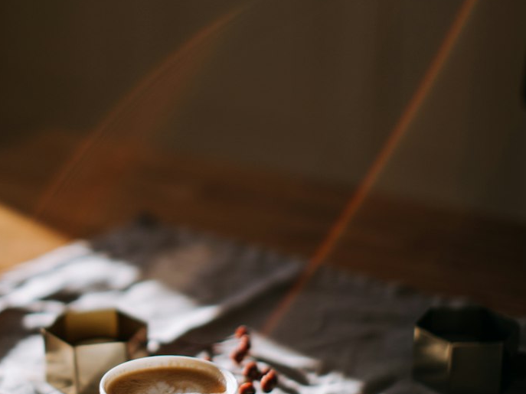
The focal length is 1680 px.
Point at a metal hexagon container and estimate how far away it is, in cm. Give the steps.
Location: (464, 350)
Opposite edges: (413, 350), (517, 349)
Apparent size = √((517 - 413)² + (350 - 349)²) = 104 px
Actual size ≈ 7.2 cm
Depth = focal length × actual size / apparent size = 1680 × 7.2 / 104 = 116.3 cm
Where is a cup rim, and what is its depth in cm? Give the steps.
Location: (174, 363)
Opposite edges: (102, 377), (238, 385)
Apparent size = √((238 - 102)² + (385 - 377)²) = 136 px
Actual size ≈ 8.8 cm
Depth = focal length × actual size / apparent size = 1680 × 8.8 / 136 = 108.7 cm
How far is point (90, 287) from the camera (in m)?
1.359
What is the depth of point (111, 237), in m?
1.464
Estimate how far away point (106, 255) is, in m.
1.424
